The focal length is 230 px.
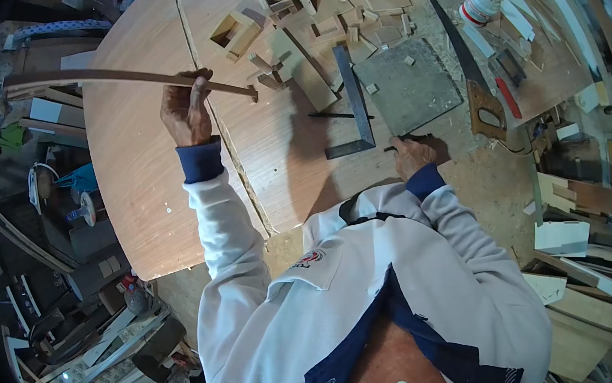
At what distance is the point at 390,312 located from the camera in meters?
0.168

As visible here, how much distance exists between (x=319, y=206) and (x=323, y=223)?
0.122 m

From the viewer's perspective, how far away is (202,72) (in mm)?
294

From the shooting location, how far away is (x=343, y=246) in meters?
0.321

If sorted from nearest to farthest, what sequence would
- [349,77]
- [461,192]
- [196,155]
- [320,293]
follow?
[320,293] < [196,155] < [349,77] < [461,192]

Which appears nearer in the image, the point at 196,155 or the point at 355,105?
the point at 196,155

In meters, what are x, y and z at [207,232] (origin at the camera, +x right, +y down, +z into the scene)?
(-0.152, 0.063, 0.329)

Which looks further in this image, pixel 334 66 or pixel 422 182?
pixel 334 66

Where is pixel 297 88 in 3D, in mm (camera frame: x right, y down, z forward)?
(-22, -243, 509)

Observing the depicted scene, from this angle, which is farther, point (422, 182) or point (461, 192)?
point (461, 192)

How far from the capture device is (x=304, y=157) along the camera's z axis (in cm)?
54.2

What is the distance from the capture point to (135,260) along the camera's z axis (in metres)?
0.784

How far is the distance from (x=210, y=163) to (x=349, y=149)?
12.51 inches

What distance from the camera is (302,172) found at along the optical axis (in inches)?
21.69

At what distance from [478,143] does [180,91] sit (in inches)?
24.80

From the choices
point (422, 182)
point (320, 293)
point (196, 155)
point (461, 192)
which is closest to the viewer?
point (320, 293)

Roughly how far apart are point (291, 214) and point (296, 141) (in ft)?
0.601

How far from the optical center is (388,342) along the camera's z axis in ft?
0.492

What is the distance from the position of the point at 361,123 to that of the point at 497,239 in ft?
5.071

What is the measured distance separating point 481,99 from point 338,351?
57.7 cm

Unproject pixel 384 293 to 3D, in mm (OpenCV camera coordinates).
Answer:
(70, 92, 185)

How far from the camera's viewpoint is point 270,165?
1.854 feet

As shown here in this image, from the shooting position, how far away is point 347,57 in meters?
0.456
